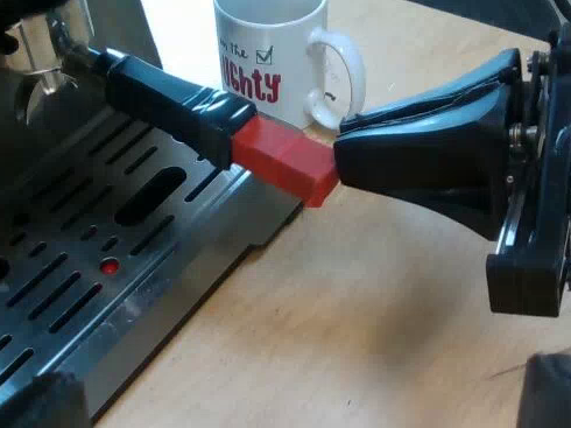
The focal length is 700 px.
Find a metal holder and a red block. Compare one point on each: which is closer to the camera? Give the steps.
Metal holder: at (48, 71), depth ≈ 34.0 cm
Red block: at (287, 162), depth ≈ 29.4 cm
Depths: 29.4 < 34.0
Closer to the camera: red block
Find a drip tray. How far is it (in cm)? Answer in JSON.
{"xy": [30, 300], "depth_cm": 37.5}
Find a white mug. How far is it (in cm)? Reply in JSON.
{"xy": [275, 43], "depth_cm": 48.0}
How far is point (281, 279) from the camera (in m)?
0.454
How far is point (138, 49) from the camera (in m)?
0.478
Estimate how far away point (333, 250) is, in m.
0.468
